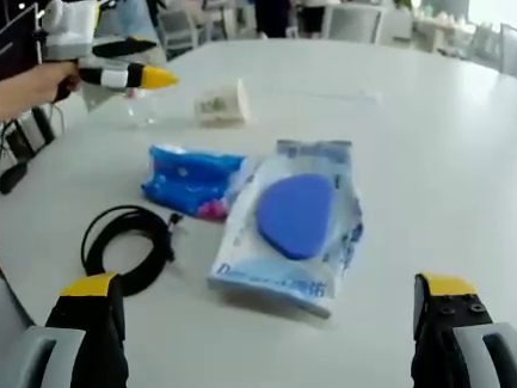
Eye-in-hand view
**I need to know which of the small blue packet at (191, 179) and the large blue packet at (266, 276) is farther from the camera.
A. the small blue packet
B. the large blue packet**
A.

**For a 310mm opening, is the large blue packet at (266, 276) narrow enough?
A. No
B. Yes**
B.

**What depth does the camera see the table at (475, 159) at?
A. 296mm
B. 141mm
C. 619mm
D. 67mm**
A.

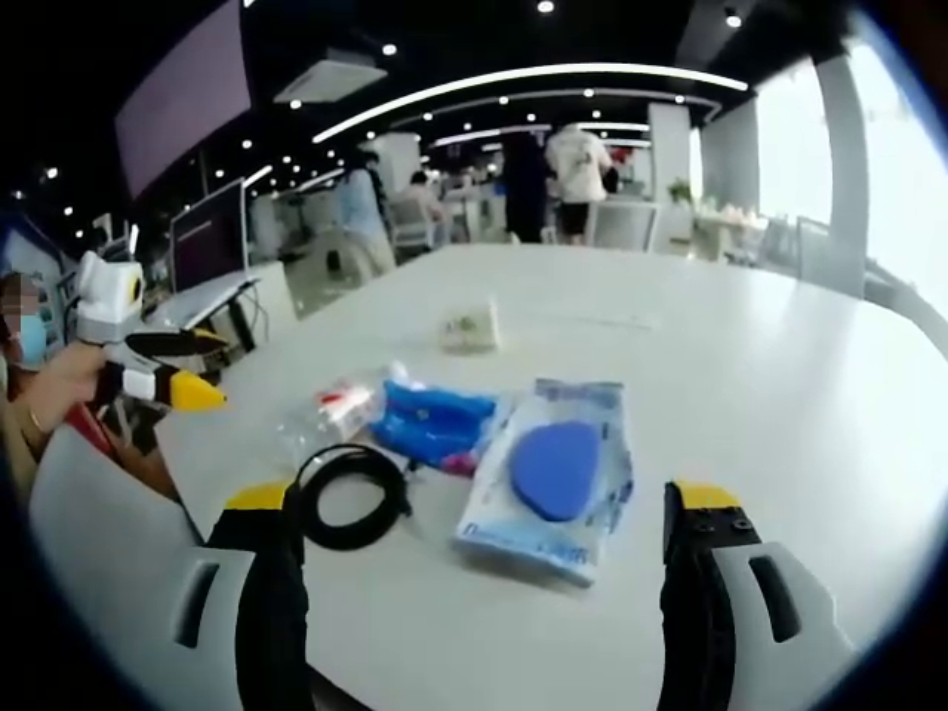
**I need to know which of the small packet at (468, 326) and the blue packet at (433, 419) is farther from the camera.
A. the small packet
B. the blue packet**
A.

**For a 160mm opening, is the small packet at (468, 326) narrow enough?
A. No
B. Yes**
B.

